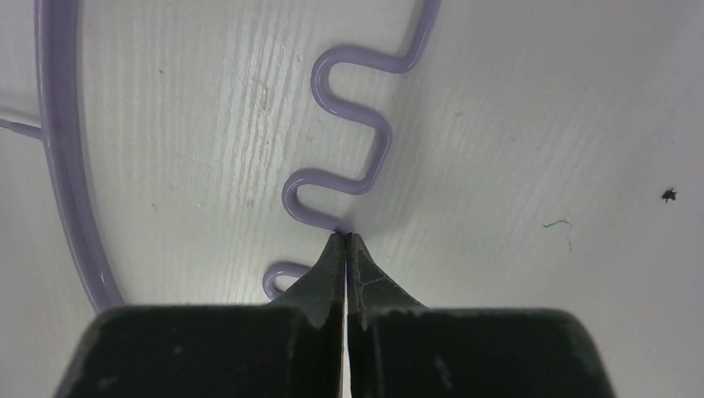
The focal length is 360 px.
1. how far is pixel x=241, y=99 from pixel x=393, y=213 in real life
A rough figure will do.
Roughly 3 inches.
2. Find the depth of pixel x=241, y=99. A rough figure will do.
The camera is 5 inches from pixel x=241, y=99.
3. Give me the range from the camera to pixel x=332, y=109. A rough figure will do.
Close to 5 inches.
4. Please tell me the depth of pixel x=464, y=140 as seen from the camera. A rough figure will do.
About 5 inches from the camera.
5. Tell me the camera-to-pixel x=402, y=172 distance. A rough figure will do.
That's 5 inches.
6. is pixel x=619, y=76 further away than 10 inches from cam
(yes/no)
No.
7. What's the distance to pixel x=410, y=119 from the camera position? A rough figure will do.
It's roughly 5 inches from the lens.
